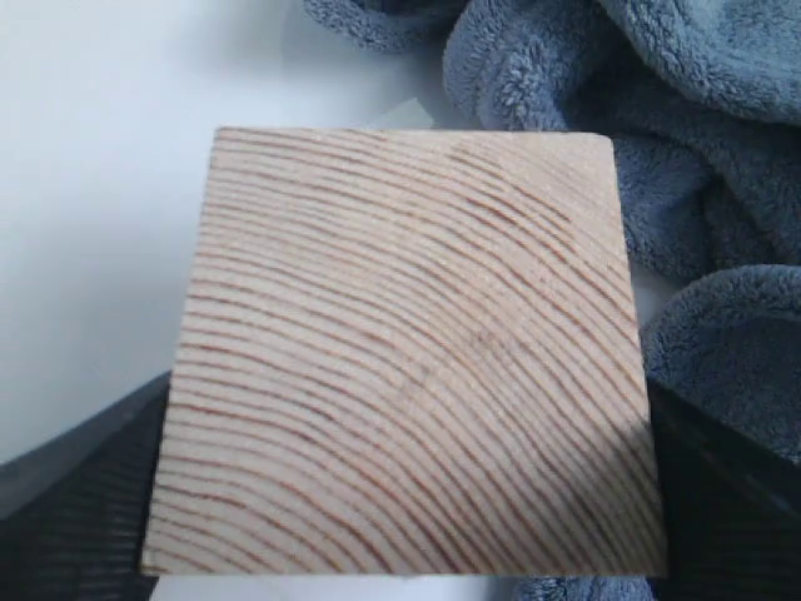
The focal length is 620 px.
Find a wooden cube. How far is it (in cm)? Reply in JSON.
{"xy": [401, 352], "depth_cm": 9.1}
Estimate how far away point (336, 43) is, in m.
0.206
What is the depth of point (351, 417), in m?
0.088
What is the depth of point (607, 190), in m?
0.102
